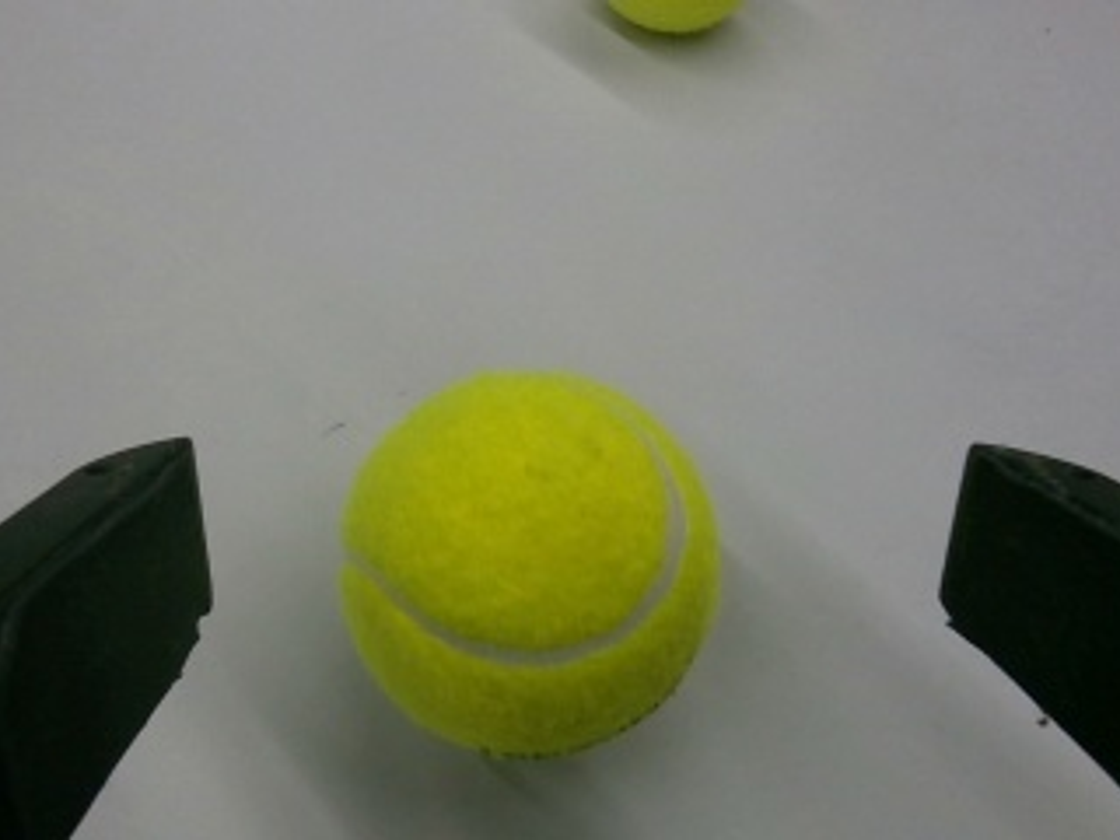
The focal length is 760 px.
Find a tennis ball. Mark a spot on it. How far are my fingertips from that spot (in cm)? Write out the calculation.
Where the fingertips would meet: pixel (569, 477), depth ≈ 11.2 cm
Tennis ball: pixel (530, 572), depth ≈ 10.4 cm
Ahead = object depth - fingertip depth = 10.4 - 11.2 = -0.8 cm
Right of the fingertips ≈ -0.6 cm
Down from the fingertips ≈ 1.2 cm
Straight-line distance = √(ahead² + right² + down²) = √((-0.8)² + (-0.6)² + 1.2²) = 1.6 cm
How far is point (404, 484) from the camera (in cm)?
11.3
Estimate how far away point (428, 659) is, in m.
0.11
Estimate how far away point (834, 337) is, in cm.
20.9
